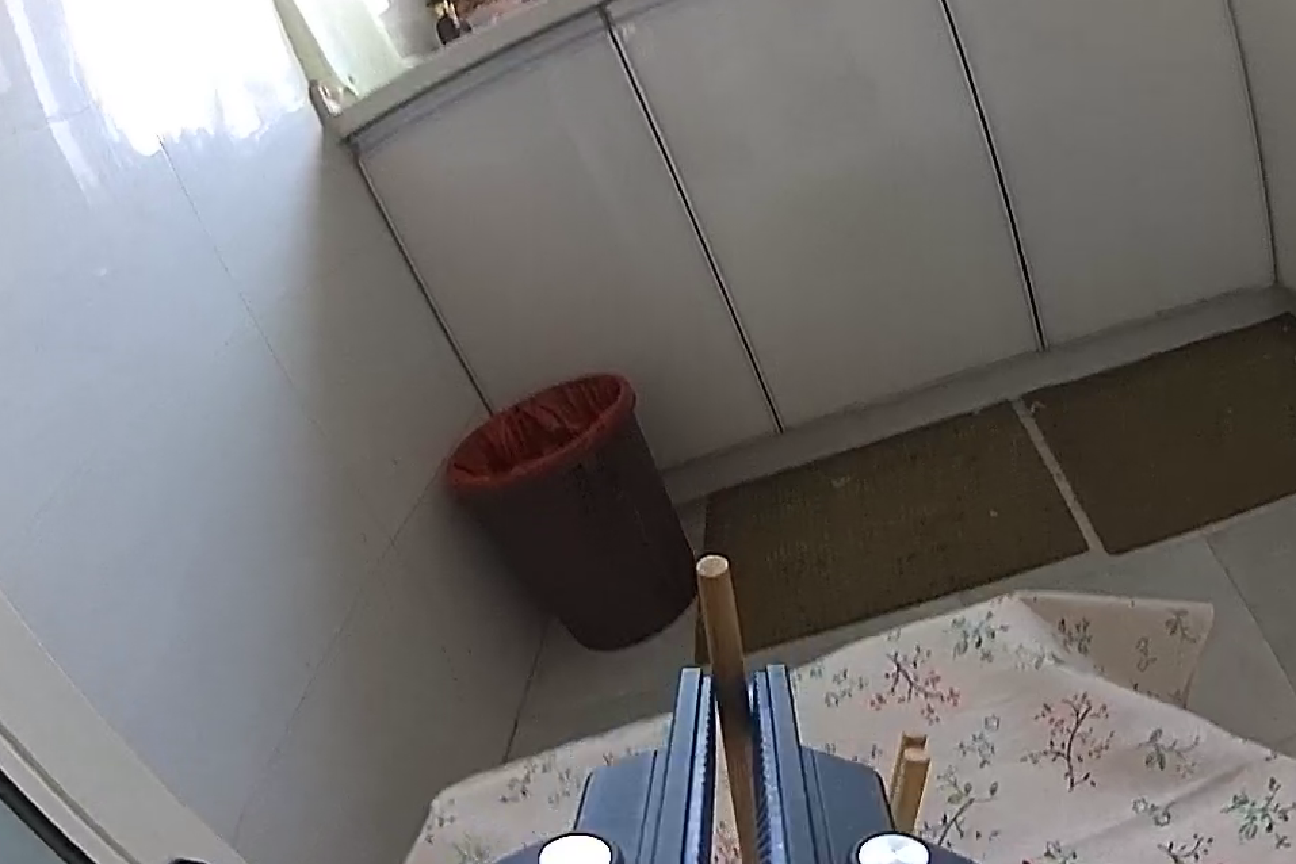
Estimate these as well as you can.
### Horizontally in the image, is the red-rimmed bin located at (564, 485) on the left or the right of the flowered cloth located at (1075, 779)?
left

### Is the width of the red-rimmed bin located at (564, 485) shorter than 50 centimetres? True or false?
True.

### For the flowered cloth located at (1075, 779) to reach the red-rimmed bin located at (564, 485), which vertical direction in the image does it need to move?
up

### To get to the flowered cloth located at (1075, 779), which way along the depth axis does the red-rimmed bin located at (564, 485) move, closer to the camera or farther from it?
closer

